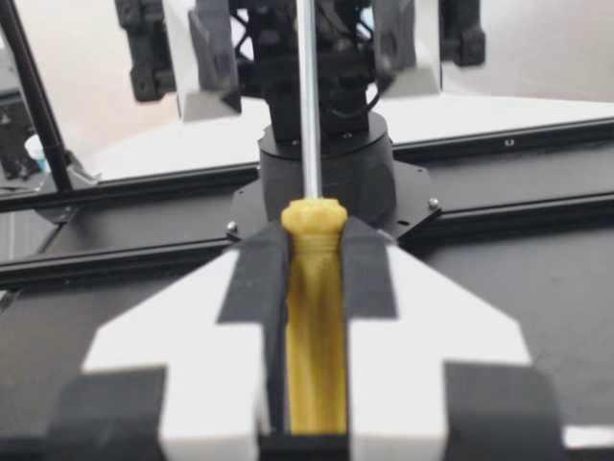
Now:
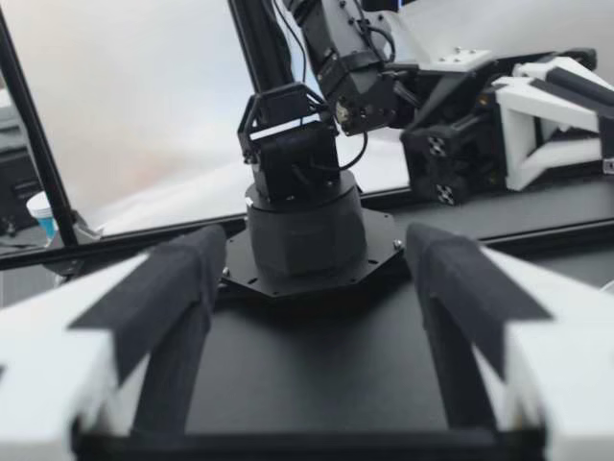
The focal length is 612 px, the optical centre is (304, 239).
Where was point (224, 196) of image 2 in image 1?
[237, 142]
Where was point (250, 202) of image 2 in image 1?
[262, 147]
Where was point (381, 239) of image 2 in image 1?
[413, 197]
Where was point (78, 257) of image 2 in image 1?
[72, 204]
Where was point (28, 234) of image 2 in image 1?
[40, 178]
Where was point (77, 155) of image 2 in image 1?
[72, 88]
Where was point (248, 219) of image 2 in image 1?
[261, 168]
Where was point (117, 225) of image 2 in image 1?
[117, 169]
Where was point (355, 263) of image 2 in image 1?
[384, 223]
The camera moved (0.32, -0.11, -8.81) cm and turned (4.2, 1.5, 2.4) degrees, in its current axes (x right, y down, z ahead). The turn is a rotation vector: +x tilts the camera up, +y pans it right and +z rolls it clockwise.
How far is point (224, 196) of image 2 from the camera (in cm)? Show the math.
Match in image 1: (237, 142)
Lens distortion: small
Without the rotation = (237, 142) rotated by (-4.2, -1.5, -2.4) degrees = (218, 190)
Parallax in x = 218 - 224 = -6 px, too small to triangulate
Depth ≈ 89.8 cm
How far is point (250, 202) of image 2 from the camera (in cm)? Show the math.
Match in image 1: (262, 147)
Lens distortion: small
Without the rotation = (262, 147) rotated by (-4.2, -1.5, -2.4) degrees = (243, 194)
Parallax in y = 194 - 202 = -8 px, too small to triangulate
Depth ≈ 62.4 cm
